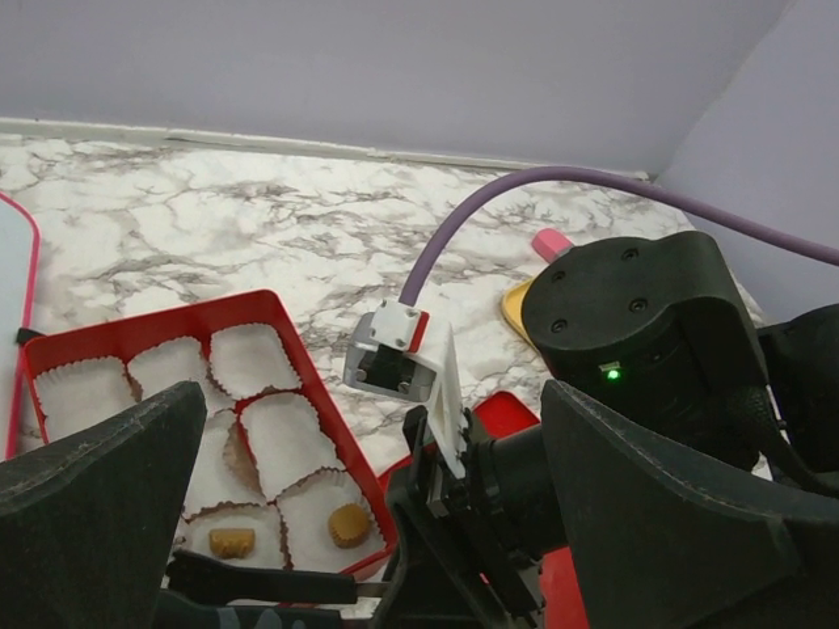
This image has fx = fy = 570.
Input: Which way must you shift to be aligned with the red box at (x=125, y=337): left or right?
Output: Left.
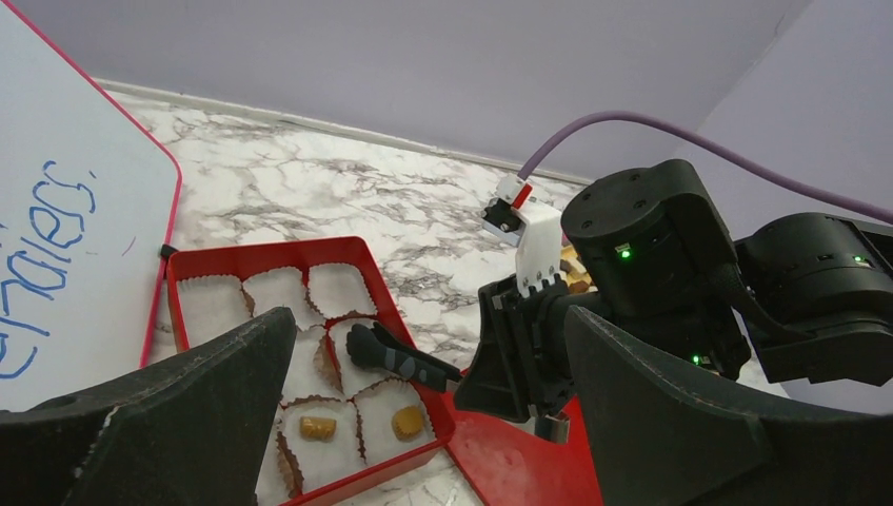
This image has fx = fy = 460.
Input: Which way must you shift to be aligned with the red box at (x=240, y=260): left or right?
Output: Left.
